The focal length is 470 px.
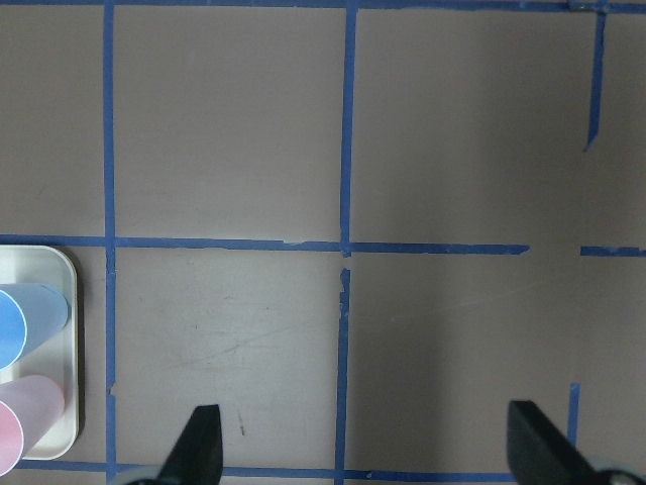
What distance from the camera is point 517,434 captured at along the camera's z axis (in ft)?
0.453

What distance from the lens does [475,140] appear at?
1.531ft

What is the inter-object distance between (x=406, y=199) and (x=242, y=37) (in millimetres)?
228

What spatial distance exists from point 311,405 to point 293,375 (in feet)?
0.122

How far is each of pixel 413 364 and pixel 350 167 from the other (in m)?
0.212

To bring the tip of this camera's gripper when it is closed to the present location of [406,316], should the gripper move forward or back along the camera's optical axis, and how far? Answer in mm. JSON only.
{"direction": "forward", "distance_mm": 319}

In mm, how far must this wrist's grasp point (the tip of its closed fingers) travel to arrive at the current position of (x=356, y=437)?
358

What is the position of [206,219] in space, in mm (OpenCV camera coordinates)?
(-121, -25, 474)

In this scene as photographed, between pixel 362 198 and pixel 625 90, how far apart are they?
0.281 metres

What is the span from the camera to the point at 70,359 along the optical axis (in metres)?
0.480

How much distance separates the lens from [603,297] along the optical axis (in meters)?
0.476

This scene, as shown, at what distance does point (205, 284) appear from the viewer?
0.479 m

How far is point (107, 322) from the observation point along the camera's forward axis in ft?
1.583

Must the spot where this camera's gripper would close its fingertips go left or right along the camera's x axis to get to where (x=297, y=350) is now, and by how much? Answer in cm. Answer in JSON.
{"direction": "left", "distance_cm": 4.2}

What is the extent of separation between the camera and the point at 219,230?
1.560 feet

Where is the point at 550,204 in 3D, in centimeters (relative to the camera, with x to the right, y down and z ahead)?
(22.6, -4.0, 47.0)

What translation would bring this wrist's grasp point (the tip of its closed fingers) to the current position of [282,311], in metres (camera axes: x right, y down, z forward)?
(-0.057, 0.011, 0.320)

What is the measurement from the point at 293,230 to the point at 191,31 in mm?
220

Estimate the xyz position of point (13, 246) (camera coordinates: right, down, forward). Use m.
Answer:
(-0.313, 0.002, 0.467)

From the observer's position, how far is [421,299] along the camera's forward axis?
18.81 inches

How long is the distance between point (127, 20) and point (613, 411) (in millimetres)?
633

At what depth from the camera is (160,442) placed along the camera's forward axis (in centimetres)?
49.1
